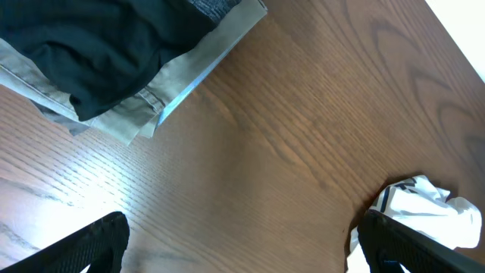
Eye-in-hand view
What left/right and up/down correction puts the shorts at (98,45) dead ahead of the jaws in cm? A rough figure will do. The lateral and vertical move bringing the gripper in line with the shorts at (98,45) is 12 cm left and 5 cm up.
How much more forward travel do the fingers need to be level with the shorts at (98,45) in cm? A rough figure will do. Along the tool axis, the shorts at (98,45) sits beyond the tool tip by 14 cm.
